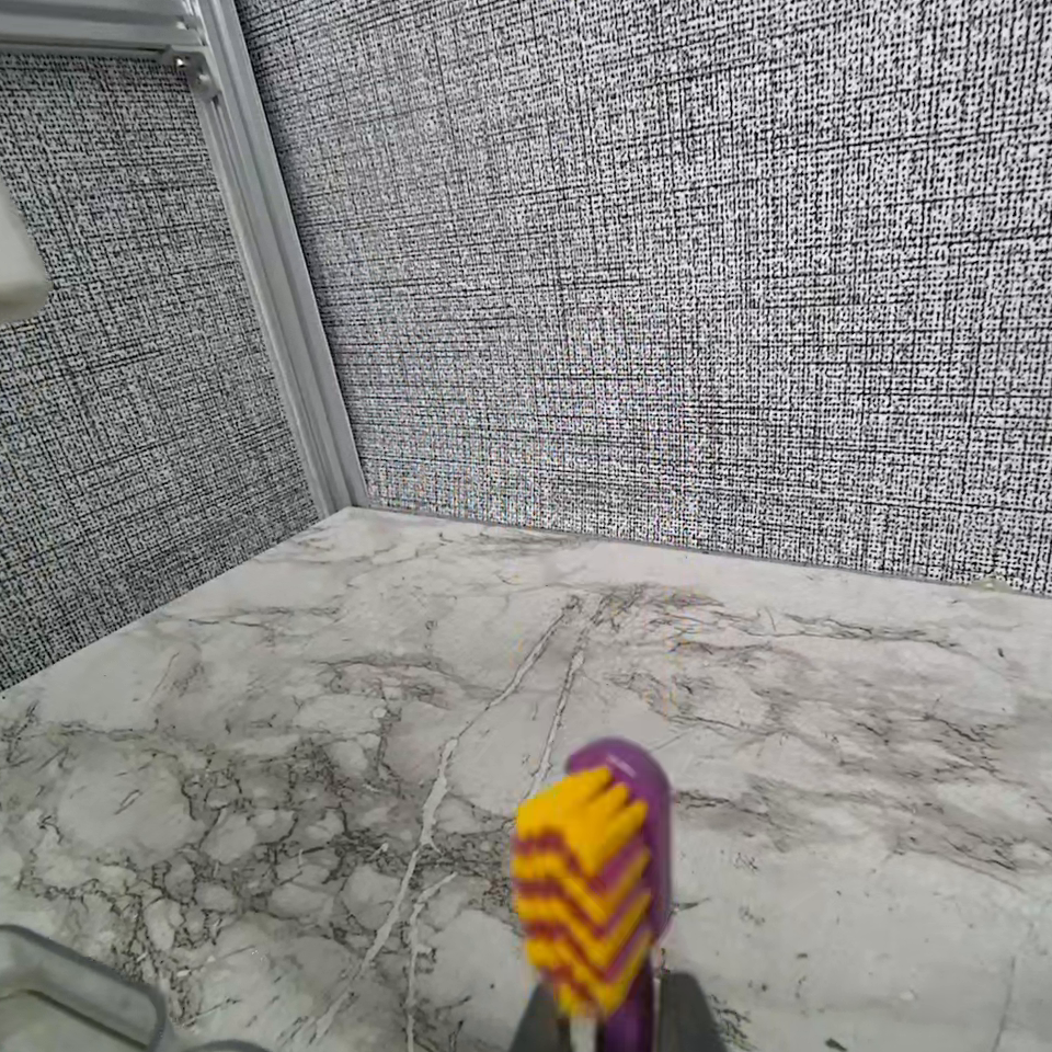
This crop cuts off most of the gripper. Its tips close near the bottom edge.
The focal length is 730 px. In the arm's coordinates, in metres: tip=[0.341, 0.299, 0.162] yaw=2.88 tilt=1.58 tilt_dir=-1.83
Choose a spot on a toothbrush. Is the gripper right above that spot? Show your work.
Toothbrush: pixel (593, 826)
Spot straight below the gripper: (618, 1024)
Offset right in the picture: about 0.003 m
Offset up in the picture: about -0.002 m
Picture right, in the arm's axes = (cos(yaw), sin(yaw)) = (cos(2.88), sin(2.88)) = (-0.966, 0.259)
Picture up, in the arm's axes = (-sin(yaw), cos(yaw)) = (-0.259, -0.966)
Move = offset right * picture right + offset up * picture up = 0.003 * (-0.966, 0.259) + (-0.002) * (-0.259, -0.966) = (-0.002, 0.003) m
Goal = tip + move = (0.341, 0.299) + (-0.002, 0.003) = (0.339, 0.302) m
Distance to move = sqrt((-0.002)^2 + 0.003^2) = 0.004 m
Lined up (within 0.02 m)? 0.004 < 0.02, so yes
